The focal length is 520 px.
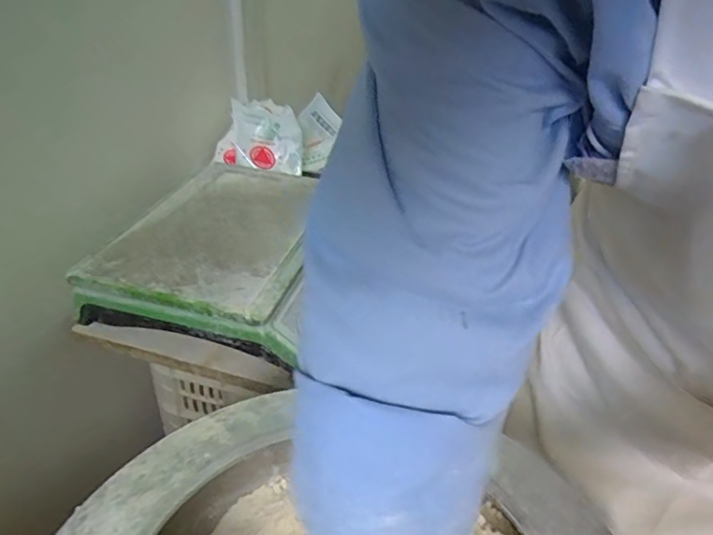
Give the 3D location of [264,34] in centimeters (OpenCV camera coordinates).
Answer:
(-18.9, -47.9, 106.9)

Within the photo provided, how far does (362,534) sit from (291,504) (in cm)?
24.0

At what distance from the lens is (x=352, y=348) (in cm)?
22.2

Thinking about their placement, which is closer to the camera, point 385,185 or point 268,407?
point 385,185

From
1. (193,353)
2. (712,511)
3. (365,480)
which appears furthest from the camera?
(193,353)

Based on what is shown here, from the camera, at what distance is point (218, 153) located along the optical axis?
880 mm

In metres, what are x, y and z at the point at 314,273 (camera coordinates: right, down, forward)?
(-0.019, 0.003, 0.236)

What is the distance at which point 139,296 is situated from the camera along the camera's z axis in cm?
54.9

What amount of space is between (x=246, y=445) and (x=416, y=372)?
17.3 cm

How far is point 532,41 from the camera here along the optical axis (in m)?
0.19

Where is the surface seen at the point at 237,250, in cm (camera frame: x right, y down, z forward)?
(-14.3, -2.1, 62.6)

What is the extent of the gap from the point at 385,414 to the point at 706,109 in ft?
0.53

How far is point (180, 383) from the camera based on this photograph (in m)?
0.76

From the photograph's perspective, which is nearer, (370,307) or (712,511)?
(370,307)

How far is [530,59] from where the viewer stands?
19.0cm

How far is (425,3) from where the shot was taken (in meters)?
0.20

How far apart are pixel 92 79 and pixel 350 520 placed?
54.3 cm

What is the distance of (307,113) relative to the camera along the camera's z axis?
1.07 m

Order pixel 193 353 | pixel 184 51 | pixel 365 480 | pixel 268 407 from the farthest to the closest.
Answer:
pixel 184 51 → pixel 193 353 → pixel 268 407 → pixel 365 480

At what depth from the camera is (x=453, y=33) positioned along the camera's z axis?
0.644ft

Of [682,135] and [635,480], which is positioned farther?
[635,480]

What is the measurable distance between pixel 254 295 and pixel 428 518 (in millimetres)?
362

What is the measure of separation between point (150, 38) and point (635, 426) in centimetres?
68.7
